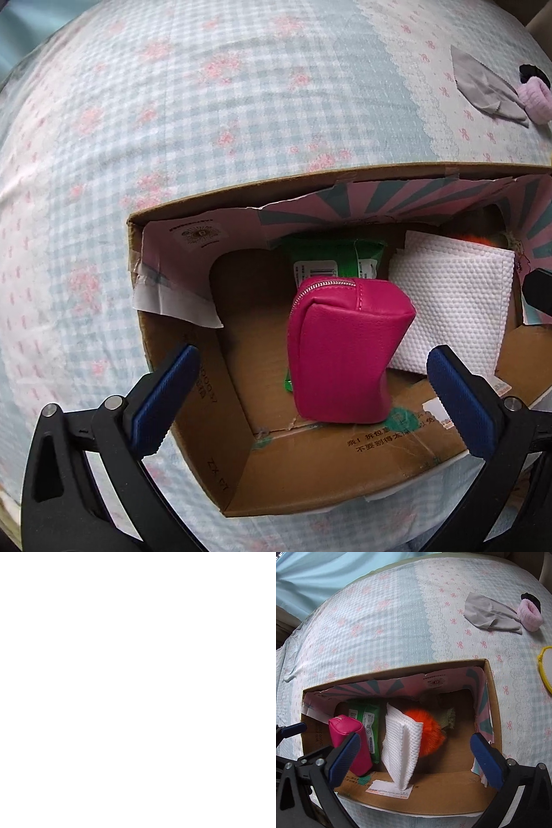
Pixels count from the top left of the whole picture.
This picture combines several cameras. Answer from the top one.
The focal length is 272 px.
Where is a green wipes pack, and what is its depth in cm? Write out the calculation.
Pixel: (337, 258)
Edges: (292, 262), (379, 264)
Apparent span = sqrt((379 - 292)^2 + (264 - 262)^2) = 87 px
Physical span: about 6.2 cm
Distance = focal length * physical span / apparent span = 272 * 6.2 / 87 = 19.4 cm
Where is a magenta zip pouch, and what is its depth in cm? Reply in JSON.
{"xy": [344, 352], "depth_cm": 14.3}
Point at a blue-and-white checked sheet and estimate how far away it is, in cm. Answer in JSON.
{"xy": [226, 110], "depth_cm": 21.7}
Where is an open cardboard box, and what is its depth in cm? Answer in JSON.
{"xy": [235, 465], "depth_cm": 13.6}
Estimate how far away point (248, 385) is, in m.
0.197
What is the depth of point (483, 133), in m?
0.253
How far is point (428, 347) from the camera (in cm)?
17.7
